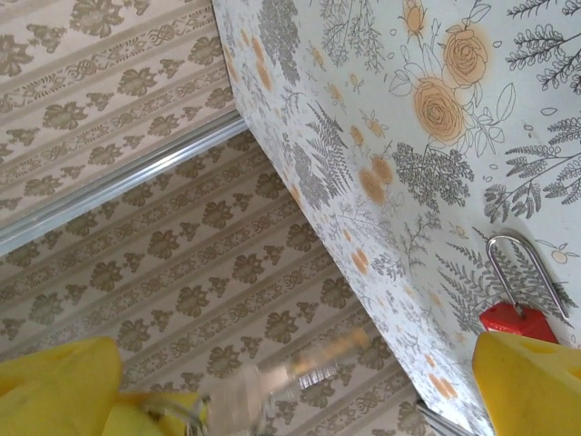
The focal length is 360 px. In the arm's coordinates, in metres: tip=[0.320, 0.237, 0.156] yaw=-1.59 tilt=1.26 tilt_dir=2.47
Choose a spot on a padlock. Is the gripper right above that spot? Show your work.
Padlock: at (513, 318)
Going straight down, the gripper lands: right of the image
Offset right in the image ≈ 0.062 m (measured in the arm's xy plane; from this camera angle, the point appears left of the landing spot)
Offset up in the image ≈ -0.137 m
Image right, in the arm's axes = (cos(yaw), sin(yaw)) = (cos(-1.59), sin(-1.59)) = (-0.019, -1.000)
Image up, in the arm's axes = (-sin(yaw), cos(yaw)) = (1.000, -0.019)
Move = offset right · image right + offset up · image up = 0.062 · (-0.019, -1.000) + (-0.137) · (1.000, -0.019) = (-0.138, -0.059) m
Target = tip + move = (0.320, 0.237) + (-0.138, -0.059) = (0.182, 0.178) m
Distance to move = √((-0.138)² + (-0.059)²) = 0.150 m
Lined up (within 0.02 m)? 0.150 ≥ 0.02, so no
